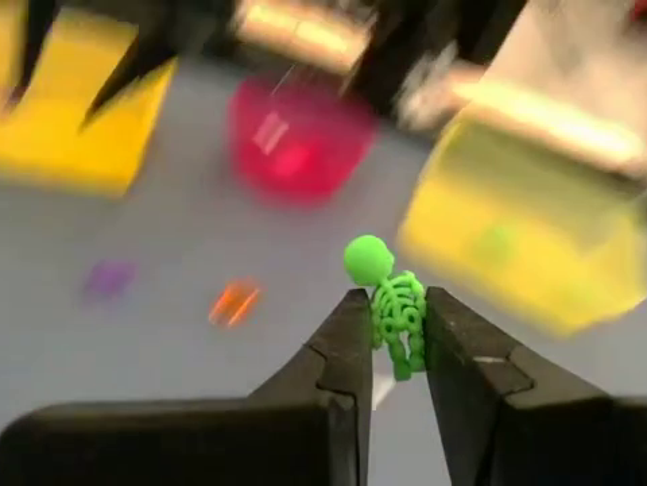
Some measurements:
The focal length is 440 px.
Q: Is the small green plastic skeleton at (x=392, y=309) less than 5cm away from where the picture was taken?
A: no
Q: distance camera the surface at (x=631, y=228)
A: 35.5cm
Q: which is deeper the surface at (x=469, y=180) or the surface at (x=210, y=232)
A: the surface at (x=469, y=180)
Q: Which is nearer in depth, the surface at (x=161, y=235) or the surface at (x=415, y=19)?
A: the surface at (x=161, y=235)
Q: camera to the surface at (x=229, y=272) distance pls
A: 30.1cm
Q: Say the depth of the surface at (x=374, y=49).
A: 42.2cm
